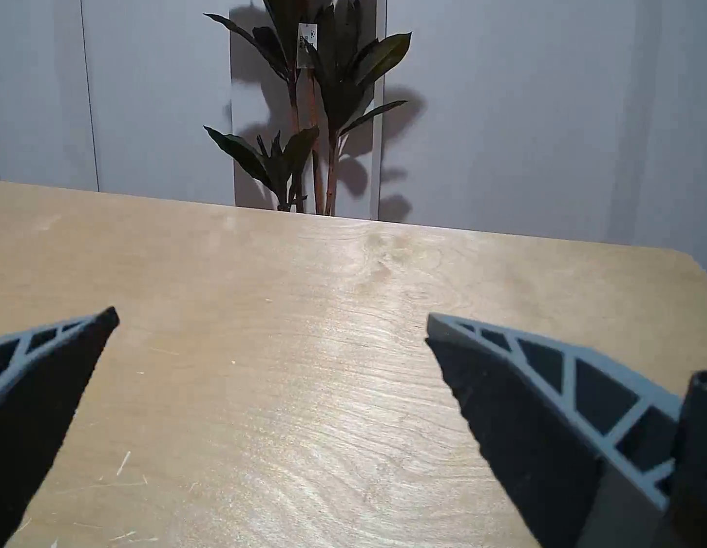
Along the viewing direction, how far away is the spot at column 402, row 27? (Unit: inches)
~59.3in.

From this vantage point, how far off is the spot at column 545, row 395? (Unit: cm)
~8.3cm.

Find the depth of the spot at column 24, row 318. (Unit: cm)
~35.5cm.

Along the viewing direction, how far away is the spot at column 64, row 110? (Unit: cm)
~171.0cm.

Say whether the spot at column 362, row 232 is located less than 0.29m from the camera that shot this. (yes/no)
No.

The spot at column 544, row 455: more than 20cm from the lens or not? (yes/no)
No.

